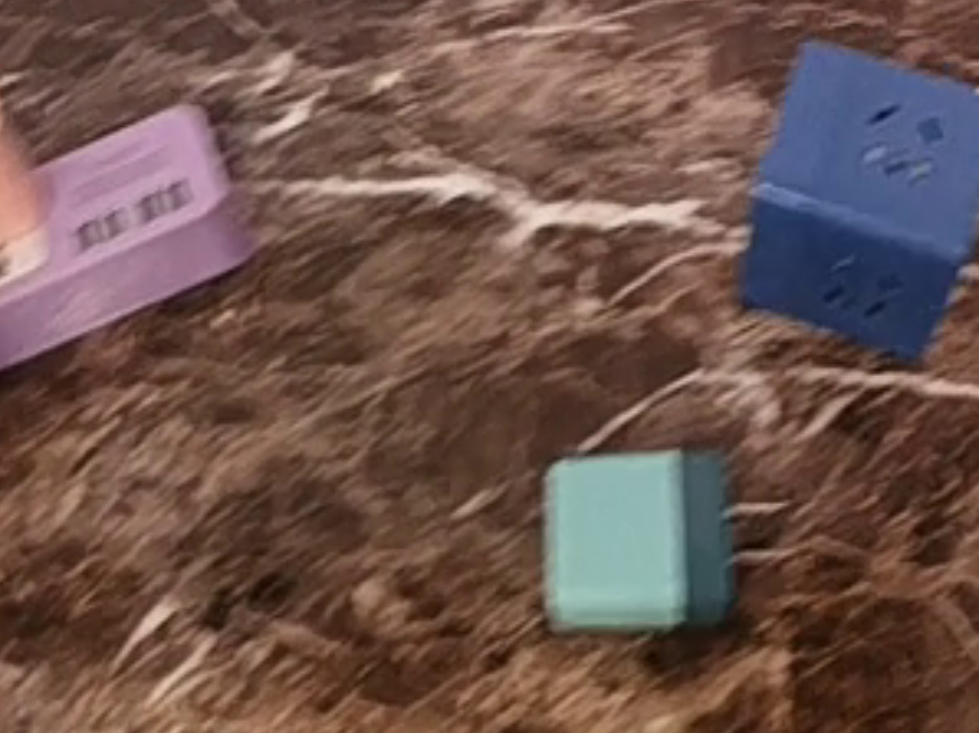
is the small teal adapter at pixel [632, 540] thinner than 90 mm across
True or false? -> True
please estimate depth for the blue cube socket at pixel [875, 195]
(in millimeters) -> ~266 mm
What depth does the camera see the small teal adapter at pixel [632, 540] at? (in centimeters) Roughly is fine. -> ~27 cm
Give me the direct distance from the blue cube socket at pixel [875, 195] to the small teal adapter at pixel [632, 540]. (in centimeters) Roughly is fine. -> ~11 cm
